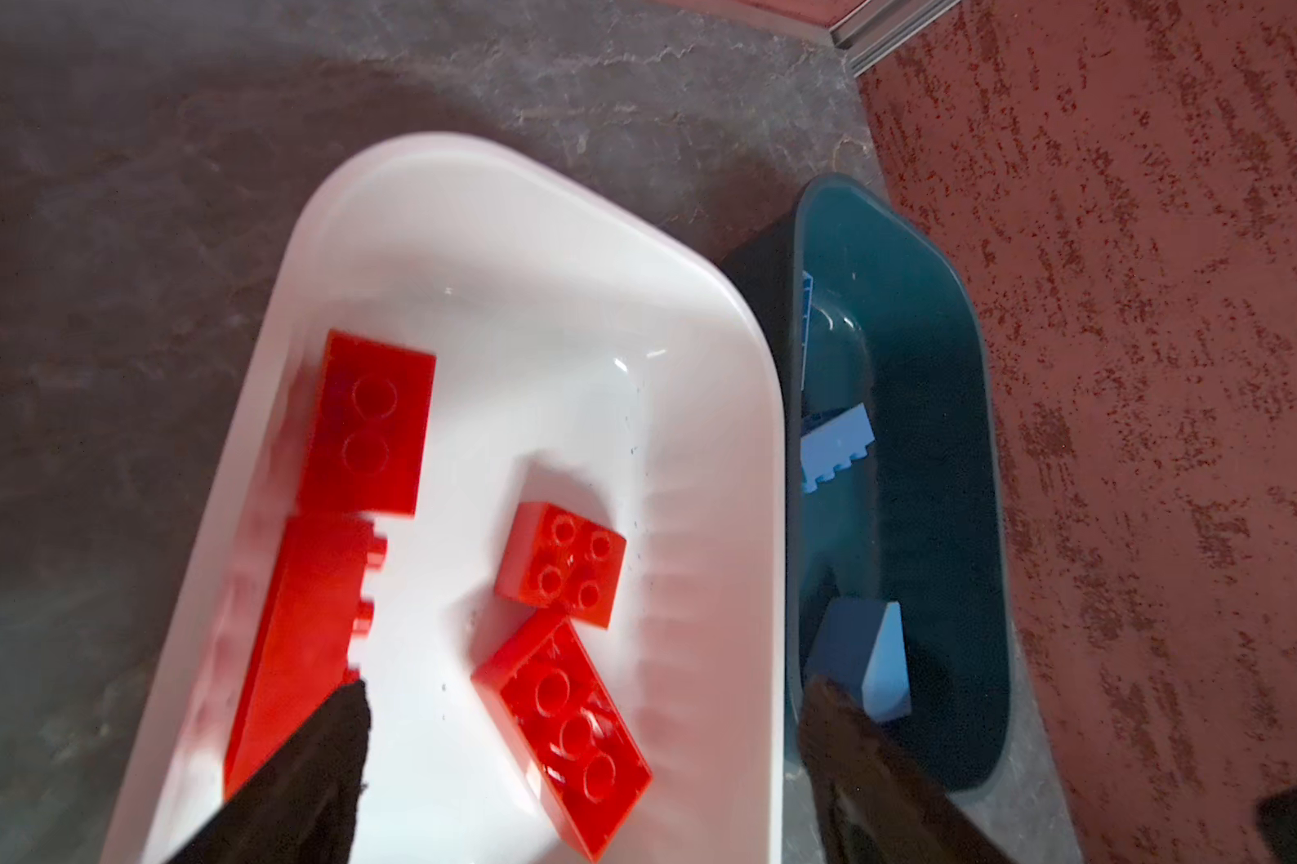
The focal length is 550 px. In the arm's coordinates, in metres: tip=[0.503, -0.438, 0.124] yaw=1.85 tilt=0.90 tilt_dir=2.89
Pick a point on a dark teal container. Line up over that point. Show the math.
Dark teal container: at (897, 531)
Where the gripper would land: (410, 647)
Offset right in the picture ≈ 0.268 m
Offset up in the picture ≈ 0.039 m
Picture right, in the arm's axes = (cos(yaw), sin(yaw)) = (cos(1.85), sin(1.85)) = (-0.276, 0.961)
Picture up, in the arm's axes = (-sin(yaw), cos(yaw)) = (-0.961, -0.276)
Move = offset right × picture right + offset up × picture up = 0.268 × (-0.276, 0.961) + 0.039 × (-0.961, -0.276) = (-0.111, 0.247) m
Target = tip + move = (0.503, -0.438) + (-0.111, 0.247) = (0.392, -0.191) m
Distance to move = √((-0.111)² + 0.247²) = 0.271 m
Already lined up (within 0.02 m)? 0.271 ≥ 0.02, so no
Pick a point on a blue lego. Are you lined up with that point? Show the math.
Blue lego: at (859, 647)
Where the gripper would land: (410, 647)
Offset right in the picture ≈ 0.208 m
Offset up in the picture ≈ -0.014 m
Picture right, in the arm's axes = (cos(yaw), sin(yaw)) = (cos(1.85), sin(1.85)) = (-0.276, 0.961)
Picture up, in the arm's axes = (-sin(yaw), cos(yaw)) = (-0.961, -0.276)
Move = offset right × picture right + offset up × picture up = 0.208 × (-0.276, 0.961) + (-0.014) × (-0.961, -0.276) = (-0.044, 0.204) m
Target = tip + move = (0.503, -0.438) + (-0.044, 0.204) = (0.459, -0.234) m
Distance to move = √((-0.044)² + 0.204²) = 0.209 m
Lined up (within 0.02 m)? 0.209 ≥ 0.02, so no
